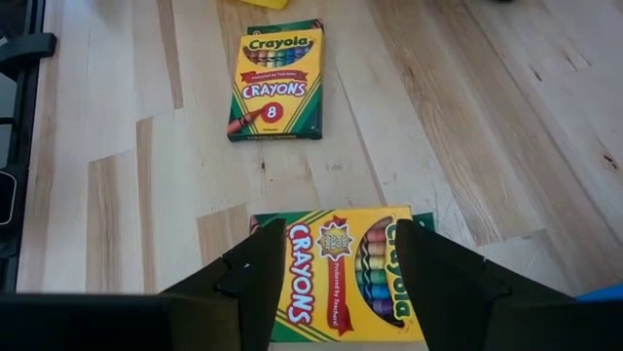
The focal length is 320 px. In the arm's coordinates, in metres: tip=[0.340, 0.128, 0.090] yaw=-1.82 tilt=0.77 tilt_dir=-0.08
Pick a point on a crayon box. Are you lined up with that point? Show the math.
Crayon box: at (275, 112)
Where the gripper would land if it went straight down: (350, 260)
Offset right in the image ≈ -0.053 m
Offset up in the image ≈ 0.112 m
Image right, in the arm's axes = (cos(yaw), sin(yaw)) = (cos(-1.82), sin(-1.82)) = (-0.247, -0.969)
Image up, in the arm's axes = (-sin(yaw), cos(yaw)) = (0.969, -0.247)
Move = offset right · image right + offset up · image up = -0.053 · (-0.247, -0.969) + 0.112 · (0.969, -0.247) = (0.122, 0.024) m
Goal = tip + move = (0.340, 0.128) + (0.122, 0.024) = (0.462, 0.152) m
Distance to move = √(0.122² + 0.024²) = 0.124 m
Lined up (within 0.02 m)? 0.124 ≥ 0.02, so no
